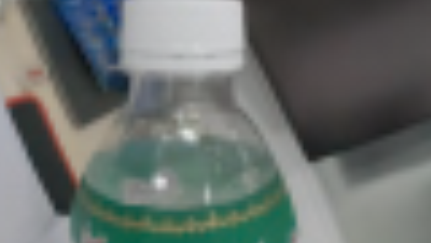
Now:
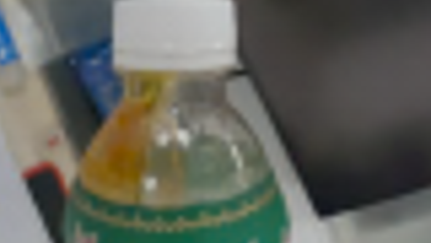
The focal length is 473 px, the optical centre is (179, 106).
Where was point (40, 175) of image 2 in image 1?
[23, 105]
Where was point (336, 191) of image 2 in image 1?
[325, 130]
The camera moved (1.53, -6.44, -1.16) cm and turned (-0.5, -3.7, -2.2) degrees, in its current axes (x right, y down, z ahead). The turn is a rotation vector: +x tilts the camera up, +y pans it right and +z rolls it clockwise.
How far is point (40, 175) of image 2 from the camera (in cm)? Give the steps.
Same point in image 1: (23, 105)
Lens distortion: too large to triangulate
Depth: about 37.4 cm
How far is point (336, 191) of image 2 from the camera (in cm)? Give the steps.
Same point in image 1: (325, 130)
Lens distortion: too large to triangulate
Depth: about 48.2 cm
